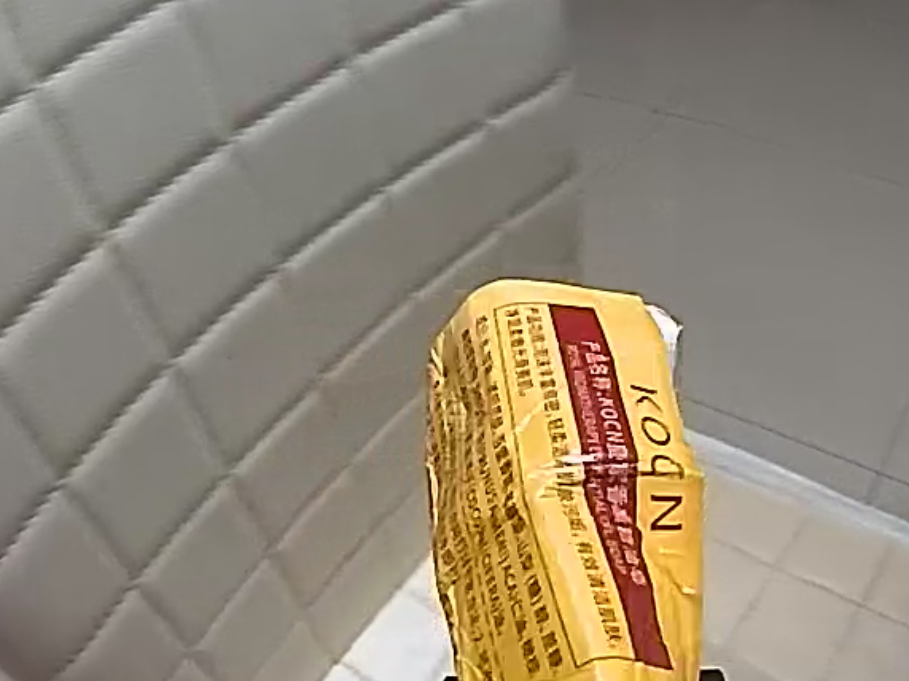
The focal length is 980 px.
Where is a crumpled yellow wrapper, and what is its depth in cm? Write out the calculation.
Pixel: (567, 552)
Endpoints: (439, 582), (701, 562)
Size in pixels = sqrt((701 - 439)^2 + (582 - 562)^2) = 263 px
Actual size ≈ 3.1 cm
Distance from the camera = focal length * actual size / size in pixels = 980 * 3.1 / 263 = 11.6 cm
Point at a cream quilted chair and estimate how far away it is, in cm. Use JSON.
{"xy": [74, 75], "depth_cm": 26.5}
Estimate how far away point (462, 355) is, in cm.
13.2
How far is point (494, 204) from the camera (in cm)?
47.1
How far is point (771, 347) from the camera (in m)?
1.29
